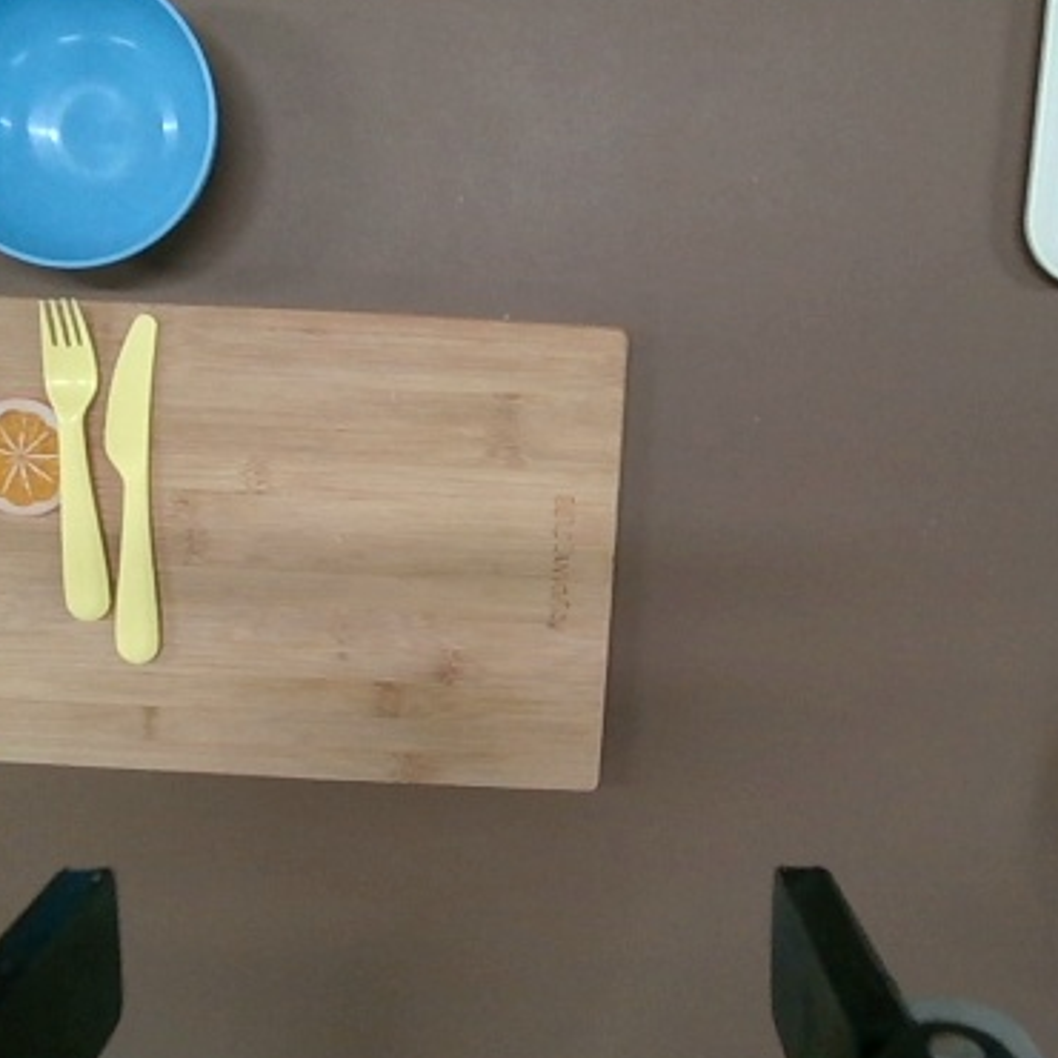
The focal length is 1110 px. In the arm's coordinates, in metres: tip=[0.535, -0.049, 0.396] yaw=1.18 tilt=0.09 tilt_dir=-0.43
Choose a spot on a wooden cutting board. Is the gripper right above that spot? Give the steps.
Wooden cutting board: pixel (384, 490)
Where the gripper would land: (499, 460)
Error right in the image ≈ -0.057 m
Error up in the image ≈ -0.014 m
Image right, in the arm's axes = (cos(yaw), sin(yaw)) = (cos(1.18), sin(1.18)) = (0.381, 0.925)
Image up, in the arm's axes = (-sin(yaw), cos(yaw)) = (-0.925, 0.381)
Move = error right × image right + error up × image up = -0.057 × (0.381, 0.925) + (-0.014) × (-0.925, 0.381) = (-0.009, -0.058) m
Goal = tip + move = (0.535, -0.049) + (-0.009, -0.058) = (0.526, -0.107) m
Length of the move = √((-0.009)² + (-0.058)²) = 0.059 m
Lined up (within 0.02 m)? 0.059 ≥ 0.02, so no
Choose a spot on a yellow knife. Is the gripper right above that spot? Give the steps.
Yellow knife: pixel (130, 390)
Where the gripper would land: (499, 460)
Error right in the image ≈ -0.178 m
Error up in the image ≈ 0.039 m
Image right, in the arm's axes = (cos(yaw), sin(yaw)) = (cos(1.18), sin(1.18)) = (0.381, 0.925)
Image up, in the arm's axes = (-sin(yaw), cos(yaw)) = (-0.925, 0.381)
Move = error right × image right + error up × image up = -0.178 × (0.381, 0.925) + 0.039 × (-0.925, 0.381) = (-0.104, -0.150) m
Goal = tip + move = (0.535, -0.049) + (-0.104, -0.150) = (0.431, -0.199) m
Length of the move = √((-0.104)² + (-0.150)²) = 0.183 m
Lined up (within 0.02 m)? 0.183 ≥ 0.02, so no
